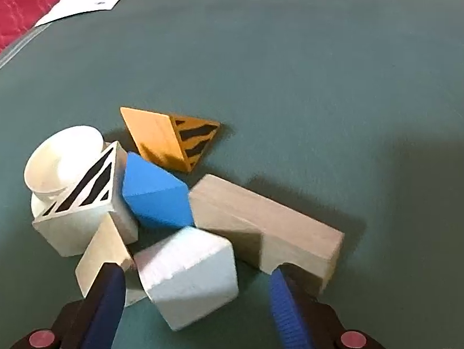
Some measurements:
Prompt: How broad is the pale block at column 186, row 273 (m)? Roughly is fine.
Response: Just about 0.03 metres.

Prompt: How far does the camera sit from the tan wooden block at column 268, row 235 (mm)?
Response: That's 117 millimetres.

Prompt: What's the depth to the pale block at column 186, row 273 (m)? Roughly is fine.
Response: Its depth is about 0.11 metres.

